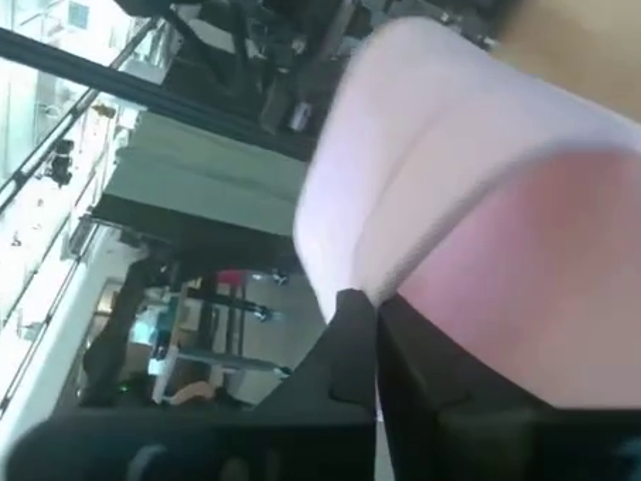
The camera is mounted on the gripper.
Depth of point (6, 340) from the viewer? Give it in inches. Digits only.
144.8

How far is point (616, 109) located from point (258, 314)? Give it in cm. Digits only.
342.5

